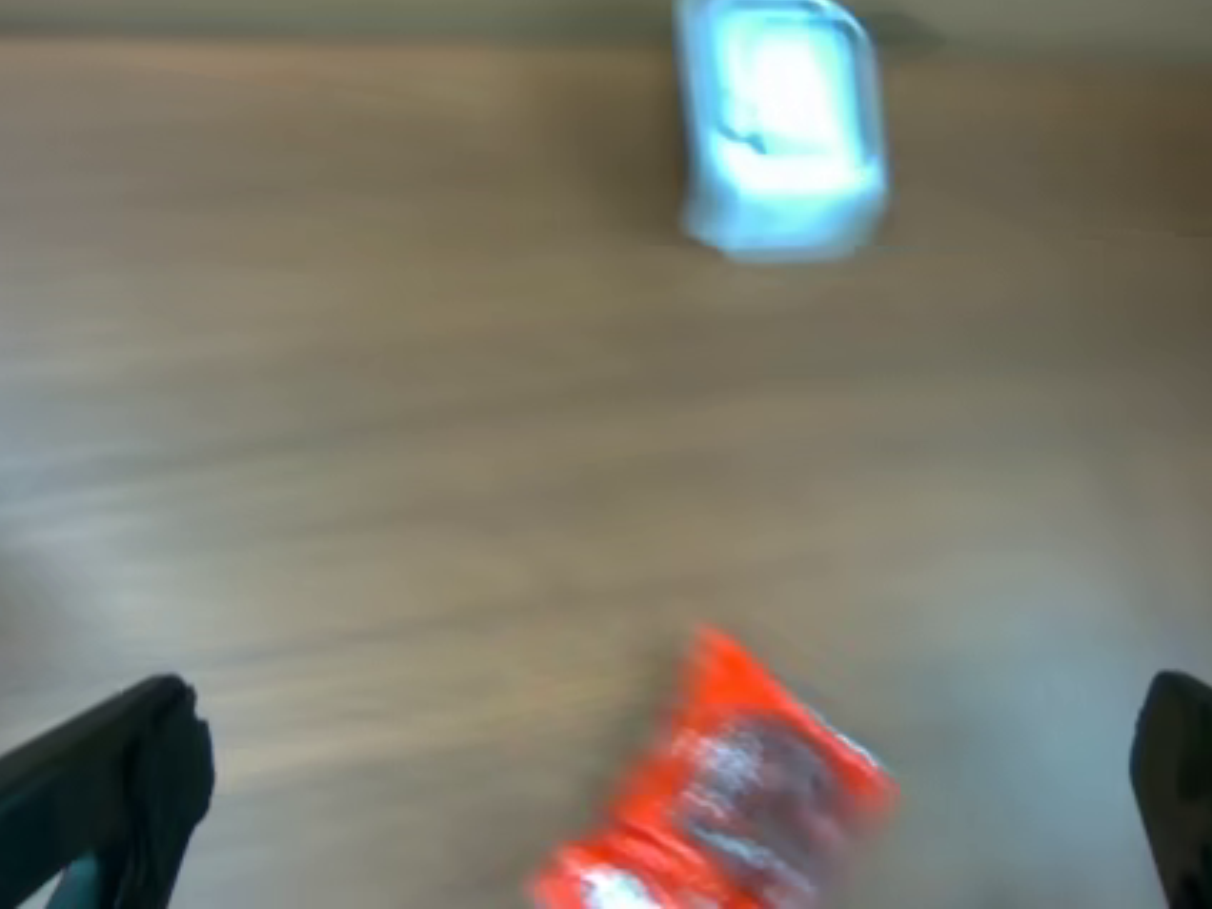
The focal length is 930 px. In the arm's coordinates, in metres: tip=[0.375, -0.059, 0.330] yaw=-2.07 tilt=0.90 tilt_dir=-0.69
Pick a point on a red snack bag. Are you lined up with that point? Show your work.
Red snack bag: pixel (758, 790)
Going straight down, the gripper lands at: (488, 788)
Offset right in the image ≈ 0.116 m
Offset up in the image ≈ 0.001 m
Image right, in the arm's axes = (cos(yaw), sin(yaw)) = (cos(-2.07), sin(-2.07)) = (-0.479, -0.878)
Image up, in the arm's axes = (-sin(yaw), cos(yaw)) = (0.878, -0.479)
Move = offset right * image right + offset up * image up = 0.116 * (-0.479, -0.878) + 0.001 * (0.878, -0.479) = (-0.055, -0.102) m
New position = tip + move = (0.375, -0.059) + (-0.055, -0.102) = (0.320, -0.161) m
Length of the move = sqrt((-0.055)^2 + (-0.102)^2) = 0.116 m
Lined up (within 0.02 m)? 0.116 >= 0.02, so no
